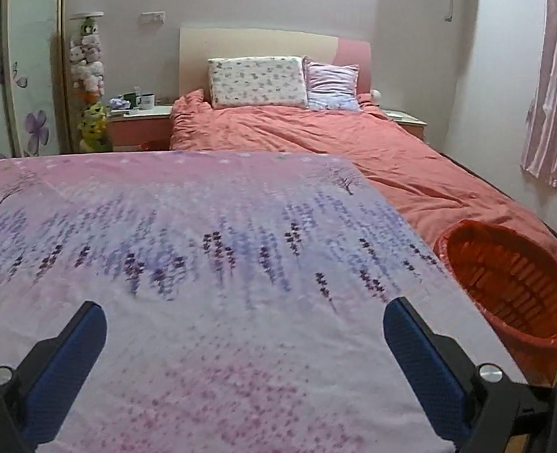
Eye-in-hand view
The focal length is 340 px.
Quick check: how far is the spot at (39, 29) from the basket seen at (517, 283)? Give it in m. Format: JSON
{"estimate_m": 2.410}

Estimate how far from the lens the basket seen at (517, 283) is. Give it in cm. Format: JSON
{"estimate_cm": 48.5}

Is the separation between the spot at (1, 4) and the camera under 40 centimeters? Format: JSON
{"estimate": false}

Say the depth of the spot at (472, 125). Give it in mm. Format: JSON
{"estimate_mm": 2681}

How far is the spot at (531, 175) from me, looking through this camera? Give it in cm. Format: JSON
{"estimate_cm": 212.0}

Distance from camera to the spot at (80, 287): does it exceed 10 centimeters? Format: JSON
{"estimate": true}

